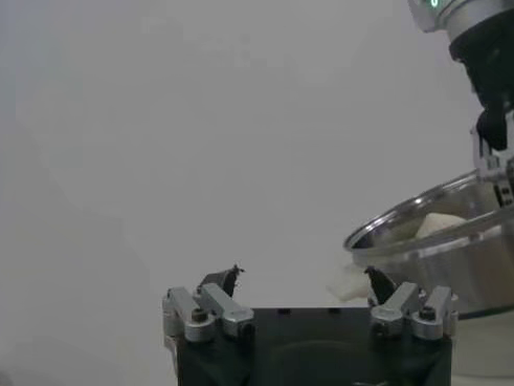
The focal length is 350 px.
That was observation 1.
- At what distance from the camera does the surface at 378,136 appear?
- 69.1 cm.
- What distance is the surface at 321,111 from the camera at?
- 68.3 cm.
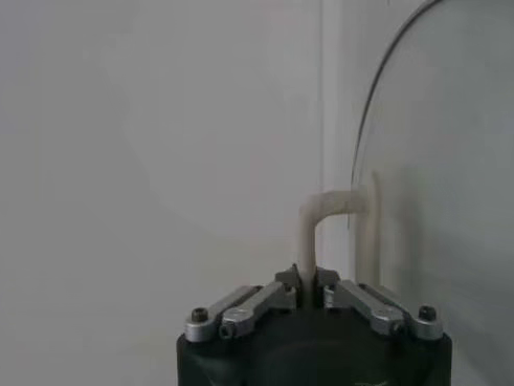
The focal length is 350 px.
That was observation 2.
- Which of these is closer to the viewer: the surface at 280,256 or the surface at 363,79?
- The surface at 363,79.
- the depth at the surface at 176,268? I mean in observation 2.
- 52.5 cm.
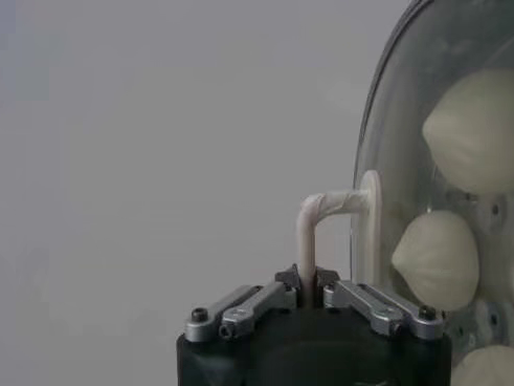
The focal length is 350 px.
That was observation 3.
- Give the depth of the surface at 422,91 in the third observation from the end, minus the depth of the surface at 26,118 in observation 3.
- 20.1 cm.
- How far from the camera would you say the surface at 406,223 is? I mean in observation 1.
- 44.2 cm.
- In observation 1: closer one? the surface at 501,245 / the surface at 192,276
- The surface at 501,245.
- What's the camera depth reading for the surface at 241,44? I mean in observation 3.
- 51.0 cm.
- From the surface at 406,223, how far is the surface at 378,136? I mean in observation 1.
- 29.7 cm.
